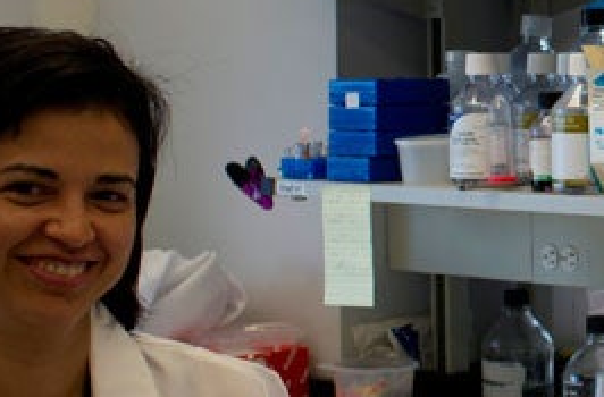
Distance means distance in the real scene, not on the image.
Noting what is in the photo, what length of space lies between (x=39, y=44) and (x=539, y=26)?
5.67 feet

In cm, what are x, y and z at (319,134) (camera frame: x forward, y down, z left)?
(366, -12, -3)

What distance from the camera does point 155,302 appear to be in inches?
139

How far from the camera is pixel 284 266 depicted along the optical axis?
12.3ft

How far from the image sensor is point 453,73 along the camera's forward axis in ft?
11.1

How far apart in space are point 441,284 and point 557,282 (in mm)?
380

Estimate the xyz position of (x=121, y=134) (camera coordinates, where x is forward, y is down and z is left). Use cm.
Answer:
(174, -5, 16)

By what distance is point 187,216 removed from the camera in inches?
155

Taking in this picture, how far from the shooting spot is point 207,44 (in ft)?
12.6

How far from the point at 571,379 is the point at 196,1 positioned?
114 centimetres

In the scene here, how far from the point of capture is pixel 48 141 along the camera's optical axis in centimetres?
170

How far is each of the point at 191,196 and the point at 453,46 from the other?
0.66 metres

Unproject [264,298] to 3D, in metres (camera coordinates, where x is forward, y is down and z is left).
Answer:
(3.78, 0.19, 0.07)

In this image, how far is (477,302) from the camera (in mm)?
3670

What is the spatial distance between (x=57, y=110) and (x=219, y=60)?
2129 mm

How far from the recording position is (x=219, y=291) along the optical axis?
3621 mm

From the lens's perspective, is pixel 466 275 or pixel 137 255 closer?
pixel 137 255

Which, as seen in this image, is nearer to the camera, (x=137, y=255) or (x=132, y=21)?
(x=137, y=255)

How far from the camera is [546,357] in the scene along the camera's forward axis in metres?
3.46

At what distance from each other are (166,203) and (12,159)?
228 centimetres
